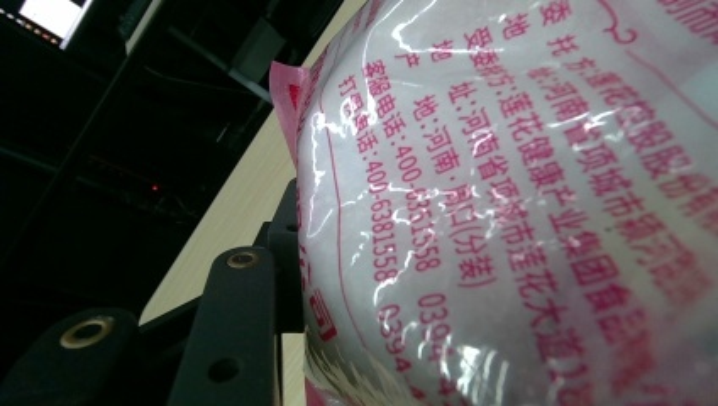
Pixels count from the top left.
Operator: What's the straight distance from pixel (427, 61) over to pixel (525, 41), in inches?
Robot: 0.7 in
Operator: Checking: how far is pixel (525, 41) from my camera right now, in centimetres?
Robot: 7.0 cm
